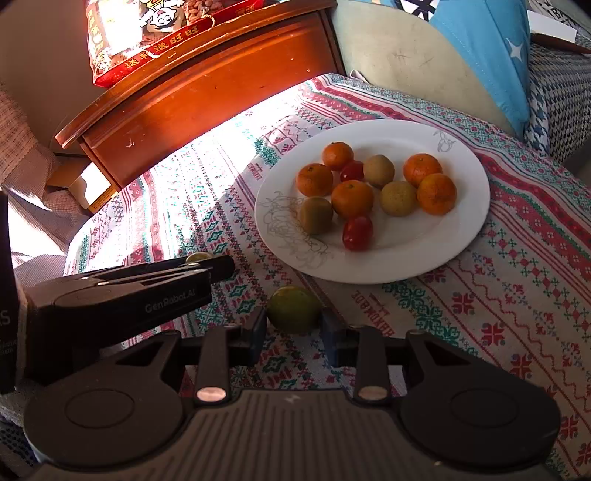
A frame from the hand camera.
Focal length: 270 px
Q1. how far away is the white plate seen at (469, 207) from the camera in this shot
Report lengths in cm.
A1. 16.9 centimetres.

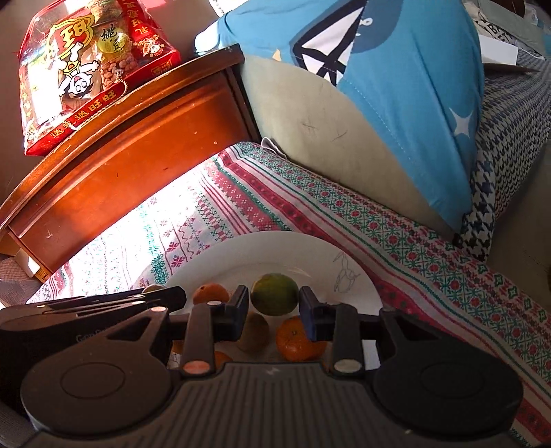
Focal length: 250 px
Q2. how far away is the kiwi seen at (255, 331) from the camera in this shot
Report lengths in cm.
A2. 16.2 centimetres.

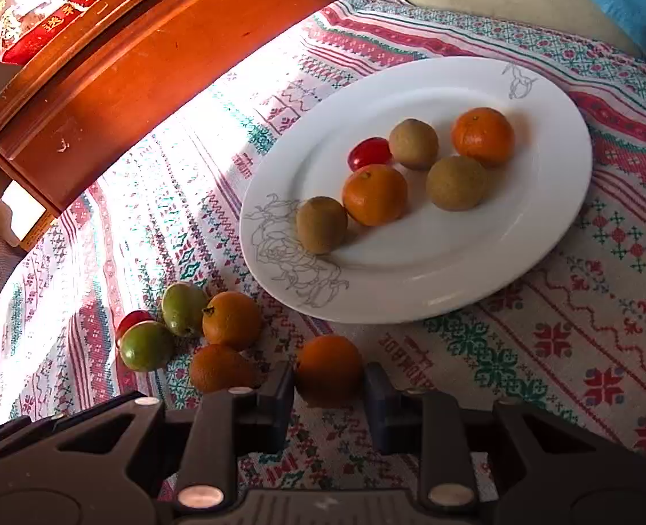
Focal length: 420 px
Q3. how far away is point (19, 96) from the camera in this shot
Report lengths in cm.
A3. 31.6 centimetres.

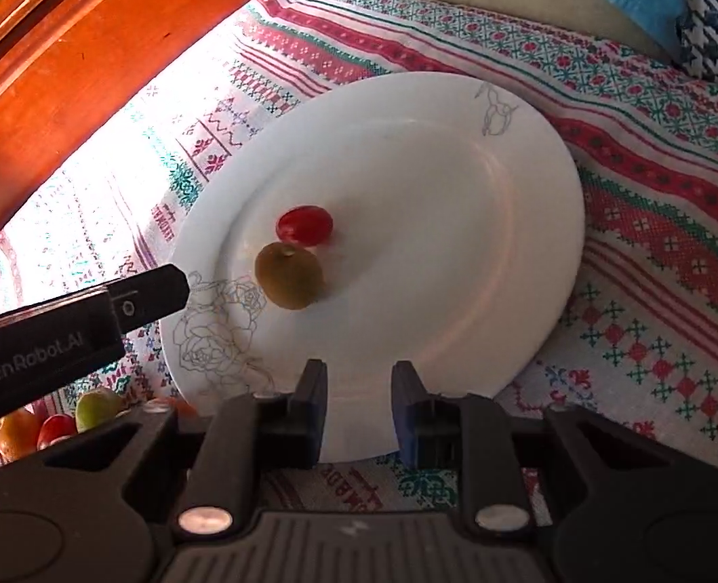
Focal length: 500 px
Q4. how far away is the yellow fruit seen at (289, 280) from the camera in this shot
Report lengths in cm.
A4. 20.7 centimetres.

